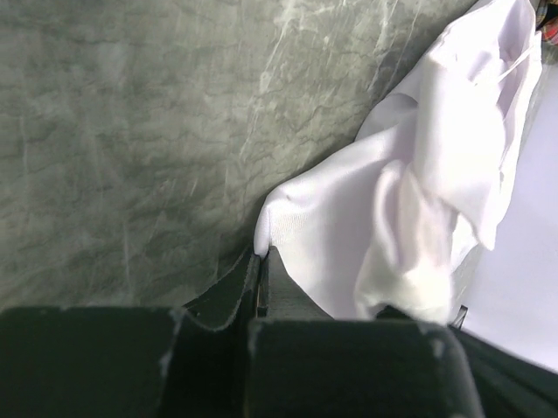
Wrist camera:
Please give distance of the surface at 61,151 from the surface at 162,180.
Approx. 3 cm.
The surface at 434,82 is how far from the camera?
Approx. 15 cm.
What's the depth of the surface at 365,47 in this frame?
Approx. 16 cm.
What depth does the camera see the surface at 540,249 at?
Approx. 61 cm.
Which sits further from the lens, the surface at 61,151 or the surface at 162,180?
The surface at 162,180.
